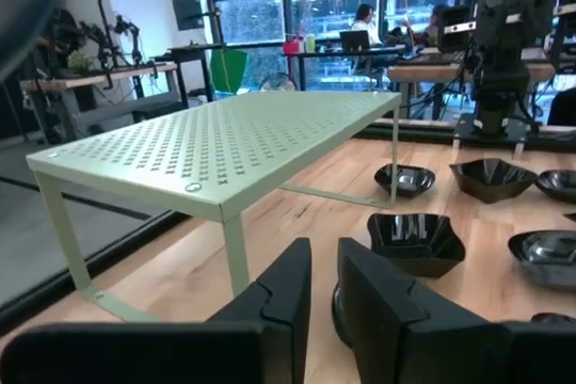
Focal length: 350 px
For the jaws to reach the glossy black teardrop-shaped mini plate at (565, 260), they need to travel twenty-four centimetres right, eleven centimetres down and eighteen centimetres forward.
